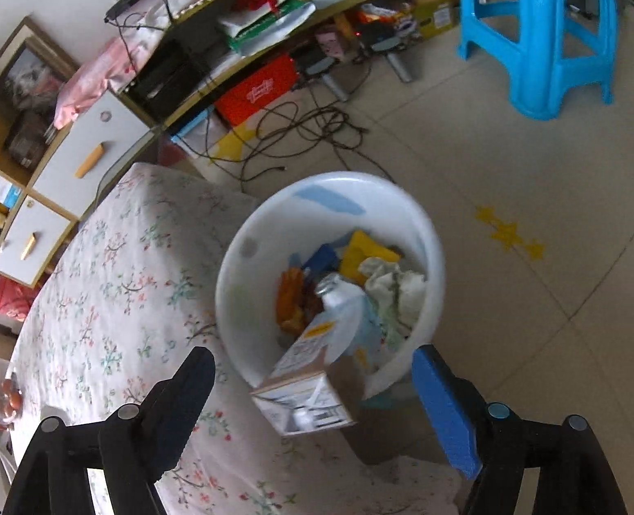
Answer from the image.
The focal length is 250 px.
I want to know how far the white trash bin at <248, 251> is from the camera. (Unit: cm) Use a full sentence.
The estimated depth of the white trash bin at <248, 251> from the camera is 25.7 cm.
I want to know how far point <335, 222> is from the camera. (Unit: cm) Use a full sentence.
The estimated depth of point <335, 222> from the camera is 27.6 cm.
I want to know how far the crumpled tissue at <395, 287> is from the camera. (Unit: cm) Use a full sentence.
The estimated depth of the crumpled tissue at <395, 287> from the camera is 25.7 cm.
I want to know how far point <527, 279> is from the camera. (Unit: cm) Use a full sentence.
The estimated depth of point <527, 279> from the camera is 35.0 cm.
I want to know how far point <153, 221> is from the camera. (Unit: cm) Use a full sentence.
The estimated depth of point <153, 221> from the camera is 29.7 cm.
